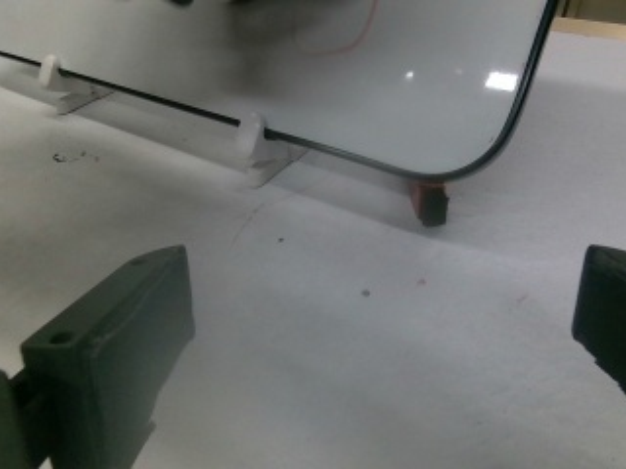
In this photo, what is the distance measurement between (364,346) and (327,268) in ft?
0.126

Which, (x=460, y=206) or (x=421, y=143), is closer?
(x=421, y=143)

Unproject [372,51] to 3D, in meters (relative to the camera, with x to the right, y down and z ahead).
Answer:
(0.025, -0.075, 0.172)

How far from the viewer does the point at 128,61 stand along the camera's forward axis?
0.805 feet

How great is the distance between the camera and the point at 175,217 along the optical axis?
205 mm

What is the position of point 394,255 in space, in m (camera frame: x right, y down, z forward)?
(0.034, 0.008, 0.175)

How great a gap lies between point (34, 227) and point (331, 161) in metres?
0.148

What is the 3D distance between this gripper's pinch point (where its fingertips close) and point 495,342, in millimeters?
63

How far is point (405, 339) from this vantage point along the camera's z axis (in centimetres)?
14.7

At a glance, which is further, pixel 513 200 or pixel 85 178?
pixel 85 178

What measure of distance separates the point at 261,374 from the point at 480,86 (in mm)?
129

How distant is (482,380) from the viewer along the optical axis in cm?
13.3

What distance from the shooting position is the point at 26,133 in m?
0.278

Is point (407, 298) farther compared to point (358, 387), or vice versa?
point (407, 298)

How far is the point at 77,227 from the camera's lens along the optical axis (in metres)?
0.208

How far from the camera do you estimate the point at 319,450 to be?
12.5 cm

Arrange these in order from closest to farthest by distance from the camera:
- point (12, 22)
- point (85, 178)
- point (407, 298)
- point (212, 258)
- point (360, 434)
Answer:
point (360, 434), point (407, 298), point (212, 258), point (85, 178), point (12, 22)

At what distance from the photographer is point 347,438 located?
0.413 feet

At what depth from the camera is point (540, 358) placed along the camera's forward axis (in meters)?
0.136

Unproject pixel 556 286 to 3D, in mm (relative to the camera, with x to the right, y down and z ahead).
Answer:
(93, 20, 155)

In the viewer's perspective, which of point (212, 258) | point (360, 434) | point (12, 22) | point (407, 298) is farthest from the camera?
point (12, 22)

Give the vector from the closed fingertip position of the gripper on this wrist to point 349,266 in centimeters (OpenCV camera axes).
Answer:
(-0.2, 0.7, 6.2)

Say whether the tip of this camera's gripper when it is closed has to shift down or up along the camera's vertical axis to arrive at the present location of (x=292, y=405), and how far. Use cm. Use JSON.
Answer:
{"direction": "down", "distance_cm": 4.8}

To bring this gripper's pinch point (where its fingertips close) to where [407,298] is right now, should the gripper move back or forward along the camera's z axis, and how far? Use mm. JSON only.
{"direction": "forward", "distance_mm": 48}

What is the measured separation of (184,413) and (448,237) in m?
0.120

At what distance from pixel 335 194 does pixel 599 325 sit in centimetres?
13.7

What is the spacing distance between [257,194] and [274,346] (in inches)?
3.38
